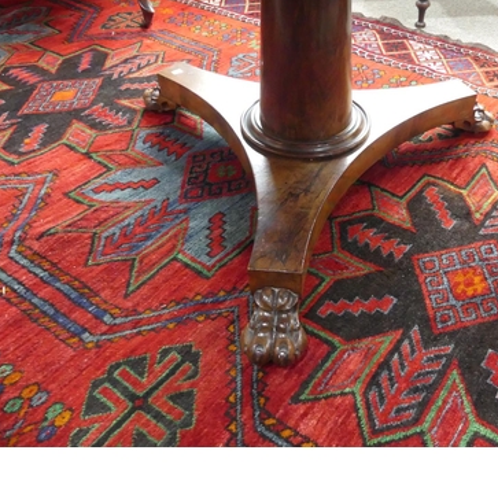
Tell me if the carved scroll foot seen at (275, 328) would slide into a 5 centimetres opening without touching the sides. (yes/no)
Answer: no
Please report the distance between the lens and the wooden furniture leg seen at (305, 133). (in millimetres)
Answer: Around 1483 millimetres.
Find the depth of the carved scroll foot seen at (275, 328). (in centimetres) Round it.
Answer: The camera is 128 centimetres from the carved scroll foot seen at (275, 328).
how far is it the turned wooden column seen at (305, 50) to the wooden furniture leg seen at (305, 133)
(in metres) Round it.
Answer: ~0.18 metres
